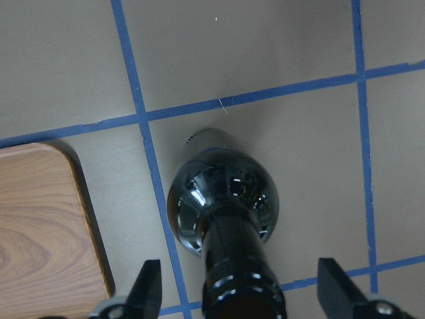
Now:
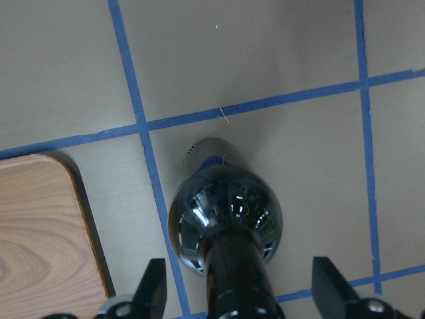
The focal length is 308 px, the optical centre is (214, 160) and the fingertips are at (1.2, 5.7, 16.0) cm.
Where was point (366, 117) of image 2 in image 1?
[363, 109]
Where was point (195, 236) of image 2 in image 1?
[193, 217]
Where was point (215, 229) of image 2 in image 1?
[212, 208]
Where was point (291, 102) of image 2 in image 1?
[289, 94]
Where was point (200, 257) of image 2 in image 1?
[198, 237]
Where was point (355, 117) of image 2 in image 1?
[352, 110]
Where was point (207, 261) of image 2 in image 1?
[205, 241]
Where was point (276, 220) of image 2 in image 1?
[272, 204]
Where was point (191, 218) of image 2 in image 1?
[189, 200]
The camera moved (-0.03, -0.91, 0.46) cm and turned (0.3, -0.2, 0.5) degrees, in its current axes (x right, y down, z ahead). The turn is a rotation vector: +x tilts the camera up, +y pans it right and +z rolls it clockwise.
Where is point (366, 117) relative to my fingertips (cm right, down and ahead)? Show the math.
Same point in image 1: (363, 109)
Lens distortion: small
Corrected for the turn = (363, 109) rotated by (-0.3, 0.2, -0.5) degrees = (364, 109)
Parallax in y = 109 - 117 = -8 px, too small to triangulate
Estimated depth ≈ 34.0 cm
Right of the camera = (x - centre x) * depth / focal length = (366 - 214) * 34.0 / 308 = 16.8 cm
Down from the camera = (y - centre y) * depth / focal length = (117 - 160) * 34.0 / 308 = -4.7 cm
Offset = (right, down, depth) - fingertips = (16.8, -4.7, 34.0) - (1.2, 5.7, 16.0) = (15.6, -10.4, 18.0) cm
Between the fingers? no
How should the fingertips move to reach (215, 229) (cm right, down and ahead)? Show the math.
Same point in image 1: (212, 208)
Lens distortion: small
Corrected for the turn = (212, 208) rotated by (-0.3, 0.2, -0.5) degrees = (214, 210)
Parallax in y = 210 - 229 = -19 px
Pixels from centre = 210 - 160 = 50 px
Depth = (focal length * move down - pixels from centre * move ahead) / parallax = (308 * (-0.91) - 50 * 0.46) / (-19) = (-280.28 - 23) / (-19) = -303.28 / (-19) = 16.0 cm
Right of the camera = (x - centre x) * depth / focal length = (215 - 214) * 16.0 / 308 = 0.1 cm
Down from the camera = (y - centre y) * depth / focal length = (229 - 160) * 16.0 / 308 = 3.6 cm
Offset = (right, down, depth) - fingertips = (0.1, 3.6, 16.0) - (1.2, 5.7, 16.0) = (-1.1, -2.1, 0.0) cm
Between the fingers? no
